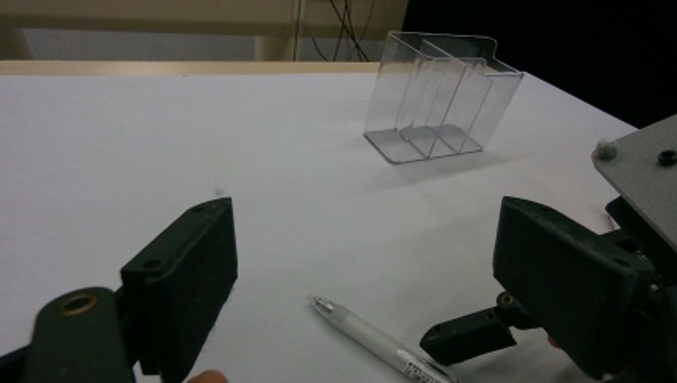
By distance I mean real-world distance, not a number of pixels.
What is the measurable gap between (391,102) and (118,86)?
27.2 cm

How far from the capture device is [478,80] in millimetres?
296

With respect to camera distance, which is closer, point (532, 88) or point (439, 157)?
point (439, 157)

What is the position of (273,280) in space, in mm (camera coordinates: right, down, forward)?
(-38, 52, 203)

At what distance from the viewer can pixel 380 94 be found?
1.043 ft

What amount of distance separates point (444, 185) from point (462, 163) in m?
0.053

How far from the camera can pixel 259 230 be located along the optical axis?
0.232 metres

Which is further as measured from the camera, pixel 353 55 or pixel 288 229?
pixel 353 55

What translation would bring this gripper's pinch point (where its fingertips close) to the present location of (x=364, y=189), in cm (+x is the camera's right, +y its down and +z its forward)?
(1.3, -1.0, 17.4)

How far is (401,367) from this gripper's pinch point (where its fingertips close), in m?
0.103

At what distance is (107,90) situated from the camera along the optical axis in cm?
33.6

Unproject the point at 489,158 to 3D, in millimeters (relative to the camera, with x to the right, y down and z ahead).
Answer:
(160, -35, 367)

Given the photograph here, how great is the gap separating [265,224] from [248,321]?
0.239 feet

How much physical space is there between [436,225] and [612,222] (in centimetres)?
17.8

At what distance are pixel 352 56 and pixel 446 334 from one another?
1853 mm

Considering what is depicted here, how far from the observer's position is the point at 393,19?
70.78 inches

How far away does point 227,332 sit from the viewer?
174mm

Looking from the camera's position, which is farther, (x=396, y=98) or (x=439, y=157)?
(x=439, y=157)

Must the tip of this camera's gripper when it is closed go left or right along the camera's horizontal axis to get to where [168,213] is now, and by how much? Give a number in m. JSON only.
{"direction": "left", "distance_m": 0.122}

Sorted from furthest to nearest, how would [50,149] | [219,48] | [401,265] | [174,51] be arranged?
1. [219,48]
2. [174,51]
3. [50,149]
4. [401,265]

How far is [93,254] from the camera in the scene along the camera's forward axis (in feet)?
0.635

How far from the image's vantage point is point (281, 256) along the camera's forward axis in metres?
0.218

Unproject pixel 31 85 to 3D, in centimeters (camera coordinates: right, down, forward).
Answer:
(-28.4, -9.9, 31.8)

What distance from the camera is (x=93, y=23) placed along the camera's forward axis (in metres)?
1.353

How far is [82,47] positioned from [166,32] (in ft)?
1.245

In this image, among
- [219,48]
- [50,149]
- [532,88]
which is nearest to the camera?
[50,149]

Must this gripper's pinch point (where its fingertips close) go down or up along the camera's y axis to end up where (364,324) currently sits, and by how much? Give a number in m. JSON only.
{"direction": "down", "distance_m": 0.064}
